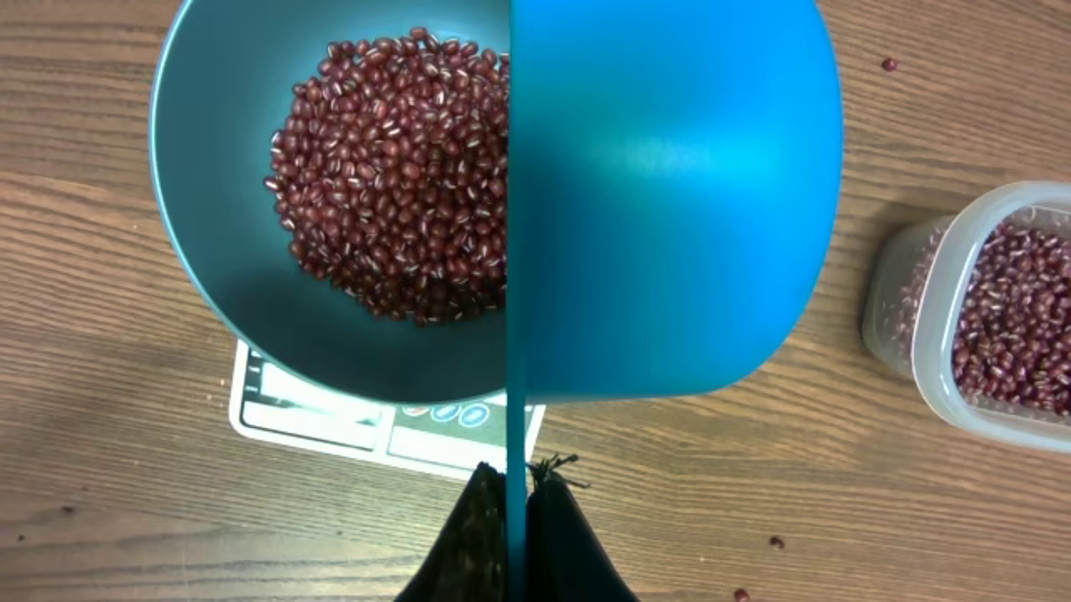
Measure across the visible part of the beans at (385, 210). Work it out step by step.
True span ≈ 11.4 cm
Opposite edges: (384, 316), (388, 38)
Span in the image = √((388 − 384)² + (316 − 38)²) = 278 px
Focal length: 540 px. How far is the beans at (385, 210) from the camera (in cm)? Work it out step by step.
Distance = focal length × true span / span in the image = 540 × 11.4 / 278 = 22.1 cm
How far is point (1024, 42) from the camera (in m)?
0.30
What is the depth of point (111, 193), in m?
0.26
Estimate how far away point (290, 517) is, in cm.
29.0
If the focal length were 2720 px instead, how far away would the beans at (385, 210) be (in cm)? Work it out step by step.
Distance = focal length × true span / span in the image = 2720 × 11.4 / 278 = 111.5 cm
